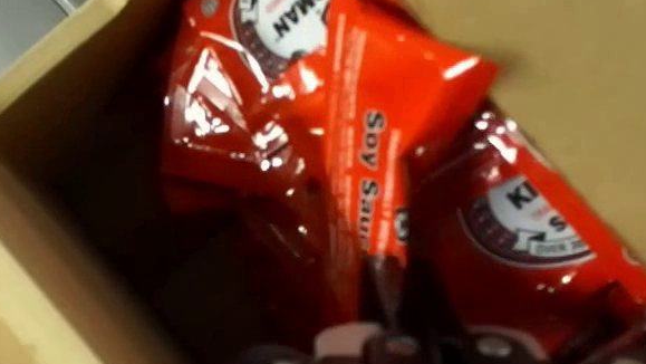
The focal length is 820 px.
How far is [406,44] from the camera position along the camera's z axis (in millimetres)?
146

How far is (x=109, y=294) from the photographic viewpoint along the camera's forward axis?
204 millimetres

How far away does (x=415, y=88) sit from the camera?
0.148 meters

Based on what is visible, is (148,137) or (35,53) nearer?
(35,53)

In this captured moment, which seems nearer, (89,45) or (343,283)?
(343,283)

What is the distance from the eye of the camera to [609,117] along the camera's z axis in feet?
0.462

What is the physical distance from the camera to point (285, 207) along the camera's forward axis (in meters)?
0.195

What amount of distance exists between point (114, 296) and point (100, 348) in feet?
0.236

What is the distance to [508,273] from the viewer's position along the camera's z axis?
0.595 ft

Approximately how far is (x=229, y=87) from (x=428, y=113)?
0.066 m

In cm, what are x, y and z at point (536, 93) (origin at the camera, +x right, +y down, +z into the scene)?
(3.5, -1.5, 14.2)

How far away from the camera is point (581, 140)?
0.141 metres

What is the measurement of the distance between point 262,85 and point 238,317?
10.1 cm

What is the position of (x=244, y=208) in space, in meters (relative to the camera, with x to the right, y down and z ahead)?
(-0.020, 0.007, 0.203)

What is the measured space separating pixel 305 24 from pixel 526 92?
0.190 feet

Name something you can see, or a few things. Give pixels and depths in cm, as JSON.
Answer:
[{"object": "wooden shelf bin", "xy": [576, 38], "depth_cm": 14.2}]

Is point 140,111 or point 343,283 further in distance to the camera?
point 140,111

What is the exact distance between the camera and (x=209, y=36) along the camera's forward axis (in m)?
0.201
